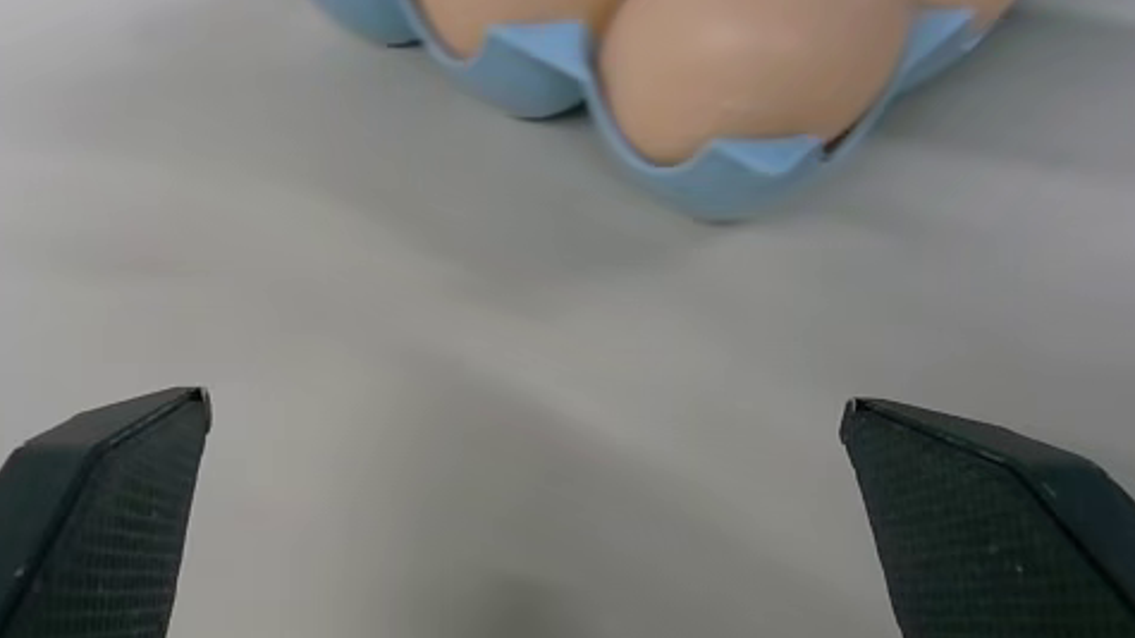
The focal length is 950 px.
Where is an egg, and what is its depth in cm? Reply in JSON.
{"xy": [768, 34], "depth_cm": 14.7}
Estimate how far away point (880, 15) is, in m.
0.15
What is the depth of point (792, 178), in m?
0.16
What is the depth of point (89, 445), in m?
0.08
